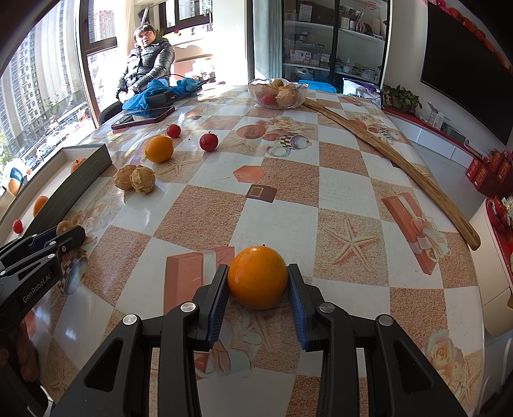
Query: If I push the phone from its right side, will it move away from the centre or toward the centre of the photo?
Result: Away from the centre
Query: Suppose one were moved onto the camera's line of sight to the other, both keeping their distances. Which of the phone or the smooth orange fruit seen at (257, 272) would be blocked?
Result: The phone
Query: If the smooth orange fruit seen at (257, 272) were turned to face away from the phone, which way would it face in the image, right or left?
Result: Right
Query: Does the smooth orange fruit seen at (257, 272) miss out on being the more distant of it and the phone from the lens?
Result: Yes
